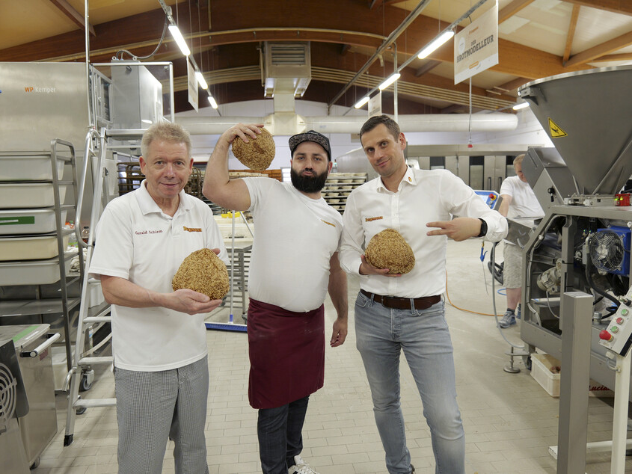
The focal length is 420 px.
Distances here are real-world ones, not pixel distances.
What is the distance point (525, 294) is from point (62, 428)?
339cm

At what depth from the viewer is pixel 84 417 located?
2.86 m

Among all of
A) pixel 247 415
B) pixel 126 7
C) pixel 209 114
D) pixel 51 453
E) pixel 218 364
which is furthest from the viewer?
pixel 209 114

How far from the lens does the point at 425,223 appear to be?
1.85 m

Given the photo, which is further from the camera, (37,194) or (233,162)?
(233,162)

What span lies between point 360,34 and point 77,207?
8454 millimetres

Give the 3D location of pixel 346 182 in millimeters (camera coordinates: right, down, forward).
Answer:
(736, -1320, 9974)

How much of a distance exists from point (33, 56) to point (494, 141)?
14394 millimetres

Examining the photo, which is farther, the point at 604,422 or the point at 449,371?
the point at 604,422

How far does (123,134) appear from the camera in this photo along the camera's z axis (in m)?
3.36

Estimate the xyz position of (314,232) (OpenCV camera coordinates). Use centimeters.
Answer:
(-1, -2, 185)

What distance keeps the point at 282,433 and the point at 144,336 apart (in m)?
0.80

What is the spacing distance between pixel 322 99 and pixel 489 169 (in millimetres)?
7320

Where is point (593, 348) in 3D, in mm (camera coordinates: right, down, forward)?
(1736, 700, 2610)

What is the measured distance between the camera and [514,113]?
14.3 m

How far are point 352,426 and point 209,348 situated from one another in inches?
75.9

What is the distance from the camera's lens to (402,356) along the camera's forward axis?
401 centimetres

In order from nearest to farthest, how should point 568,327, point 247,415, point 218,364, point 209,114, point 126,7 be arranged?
point 568,327, point 247,415, point 218,364, point 126,7, point 209,114

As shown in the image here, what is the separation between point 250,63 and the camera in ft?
42.6

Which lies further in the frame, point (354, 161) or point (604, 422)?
point (354, 161)

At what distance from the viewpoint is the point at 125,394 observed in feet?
4.89

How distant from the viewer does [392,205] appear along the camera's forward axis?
1899 millimetres

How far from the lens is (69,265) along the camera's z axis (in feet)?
11.2
